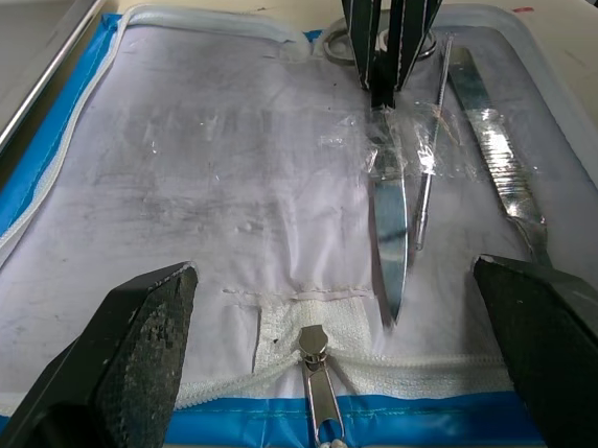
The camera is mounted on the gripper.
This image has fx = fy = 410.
Q1. Camera distance of the flat steel instrument @ 390,215 (cm)? Leave out the unit.
A1. 11.5

Q2. From this vantage point, how far off is the spot at 411,113 (cm)? Leave out the unit.
A2. 14.3

Q3. Would the spot at 117,47 be farther from the viewpoint than the spot at 408,362?
A3. Yes.

Q4. Which object, the spot at 370,100 or the spot at 447,325, has more distance to the camera?
A4. spot at 370,100

Q5. Camera distance of the spot at 414,254 (cm)? Leave out the unit.
A5. 10.7

